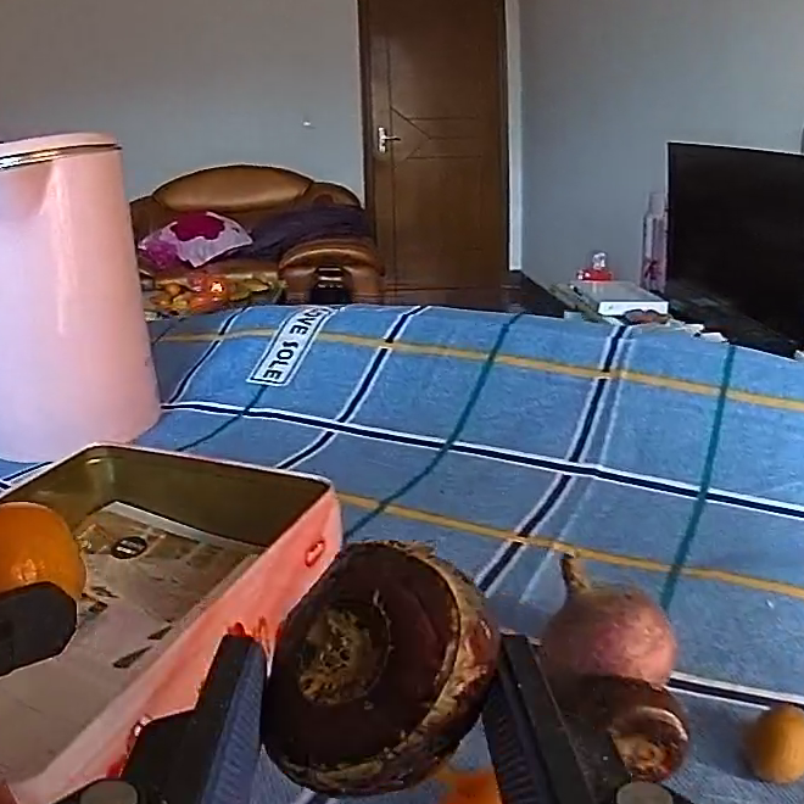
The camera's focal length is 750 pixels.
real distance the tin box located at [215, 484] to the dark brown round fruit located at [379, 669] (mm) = 262
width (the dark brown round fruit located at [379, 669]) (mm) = 41
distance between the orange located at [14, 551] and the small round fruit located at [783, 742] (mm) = 233
